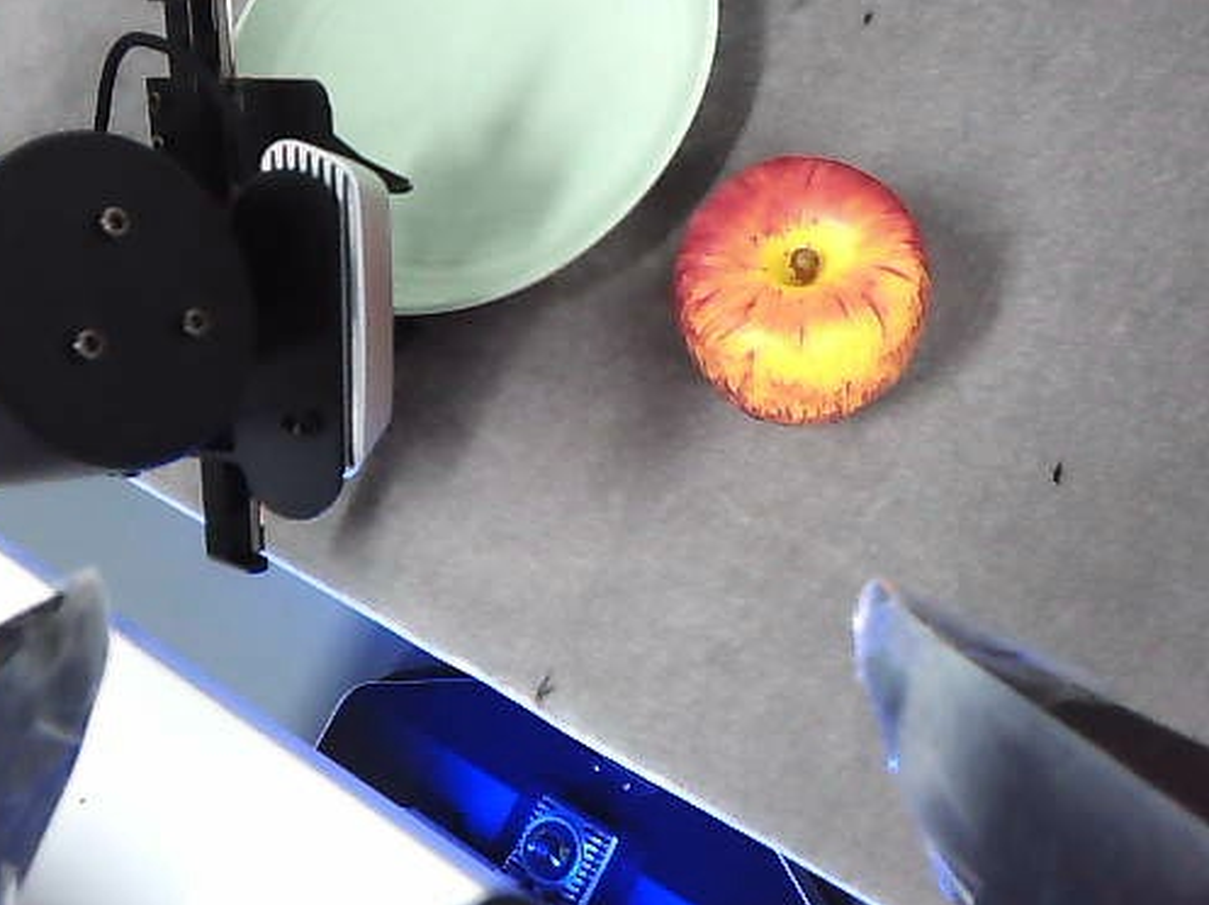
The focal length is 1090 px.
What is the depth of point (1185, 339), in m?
0.308
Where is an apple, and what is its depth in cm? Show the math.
Location: (801, 290)
Edge pixels: (802, 156), (802, 422)
Size in the image = 422 - 156 = 266 px
Actual size ≈ 7.2 cm
Depth = focal length × actual size / size in the image = 1090 × 7.2 / 266 = 29.5 cm
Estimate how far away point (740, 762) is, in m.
0.317
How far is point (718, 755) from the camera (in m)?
0.320
